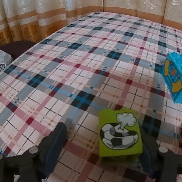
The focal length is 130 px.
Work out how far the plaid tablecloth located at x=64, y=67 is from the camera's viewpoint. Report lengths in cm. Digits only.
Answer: 19.4
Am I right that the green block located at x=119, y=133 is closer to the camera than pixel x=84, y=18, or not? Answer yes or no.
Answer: yes
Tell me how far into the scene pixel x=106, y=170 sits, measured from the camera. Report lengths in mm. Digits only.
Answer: 94
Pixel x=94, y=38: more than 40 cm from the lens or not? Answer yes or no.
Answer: no
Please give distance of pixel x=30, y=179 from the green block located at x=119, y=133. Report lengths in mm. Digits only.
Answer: 67
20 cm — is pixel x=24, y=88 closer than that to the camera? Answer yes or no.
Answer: yes
